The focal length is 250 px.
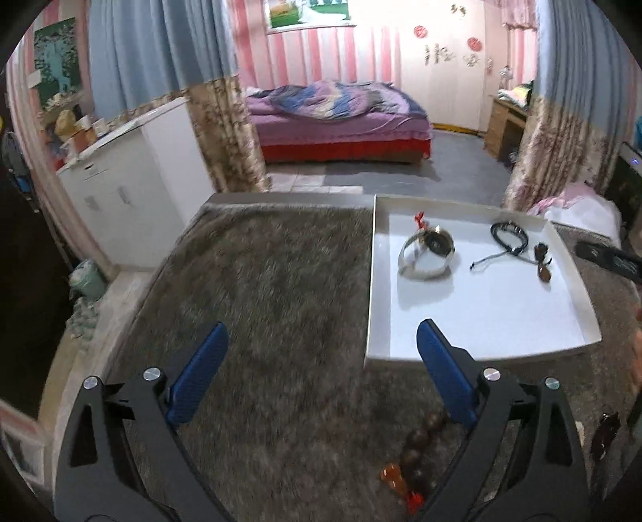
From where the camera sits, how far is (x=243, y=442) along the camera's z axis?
17.2 cm

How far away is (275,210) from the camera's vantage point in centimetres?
40.0

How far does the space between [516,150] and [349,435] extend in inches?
123.03

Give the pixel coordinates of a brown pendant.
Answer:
[543, 270]

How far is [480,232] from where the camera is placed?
33.1 cm

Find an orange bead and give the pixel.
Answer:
[393,477]

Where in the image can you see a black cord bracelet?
(510,237)

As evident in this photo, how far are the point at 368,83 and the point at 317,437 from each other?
3.746 m

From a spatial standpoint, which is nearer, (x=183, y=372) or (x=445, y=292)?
(x=183, y=372)

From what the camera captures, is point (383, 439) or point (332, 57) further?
point (332, 57)

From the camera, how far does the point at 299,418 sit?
0.621ft

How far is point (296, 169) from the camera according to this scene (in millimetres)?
2140

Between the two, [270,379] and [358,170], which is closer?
[270,379]

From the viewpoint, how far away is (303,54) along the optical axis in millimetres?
2813

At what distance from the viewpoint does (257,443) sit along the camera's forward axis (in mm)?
171

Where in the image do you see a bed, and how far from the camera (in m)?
[337, 120], 1.811 m

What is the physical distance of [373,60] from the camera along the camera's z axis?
273.6 centimetres

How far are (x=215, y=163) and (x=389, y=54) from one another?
3.112 metres

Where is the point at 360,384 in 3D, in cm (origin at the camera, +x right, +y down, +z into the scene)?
(3.8, 12.0, 20.8)

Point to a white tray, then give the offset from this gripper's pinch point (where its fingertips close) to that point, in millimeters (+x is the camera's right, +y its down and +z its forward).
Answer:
(501, 333), offset (208, 54, 89)

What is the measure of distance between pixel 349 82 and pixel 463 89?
1.714 m

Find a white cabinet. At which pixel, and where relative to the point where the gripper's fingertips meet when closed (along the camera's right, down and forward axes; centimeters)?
(133, 188), offset (-85.7, -34.6, 73.2)

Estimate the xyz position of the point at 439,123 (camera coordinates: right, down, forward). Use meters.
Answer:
(1.689, -1.888, 2.870)
